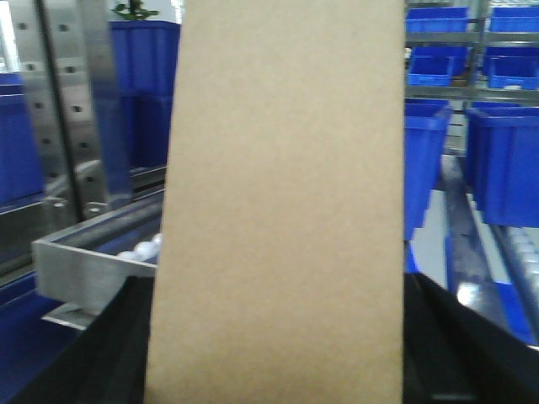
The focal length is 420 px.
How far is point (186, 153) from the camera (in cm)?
8.9
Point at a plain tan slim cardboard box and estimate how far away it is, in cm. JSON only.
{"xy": [278, 307], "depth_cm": 8.5}
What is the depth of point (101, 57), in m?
0.563
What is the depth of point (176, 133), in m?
0.090
